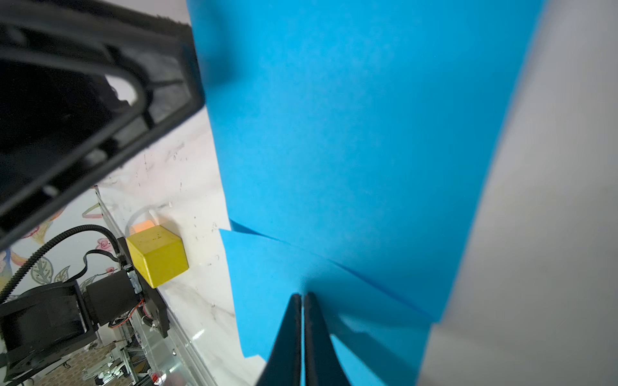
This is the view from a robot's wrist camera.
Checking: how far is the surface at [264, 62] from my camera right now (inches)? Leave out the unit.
2.5
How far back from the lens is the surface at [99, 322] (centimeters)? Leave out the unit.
31.0
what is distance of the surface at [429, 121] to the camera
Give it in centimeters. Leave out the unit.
4.7
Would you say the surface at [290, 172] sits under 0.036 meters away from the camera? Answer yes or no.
no
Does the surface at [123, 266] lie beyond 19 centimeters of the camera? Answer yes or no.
yes
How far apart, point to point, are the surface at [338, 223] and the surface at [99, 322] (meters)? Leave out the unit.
0.424
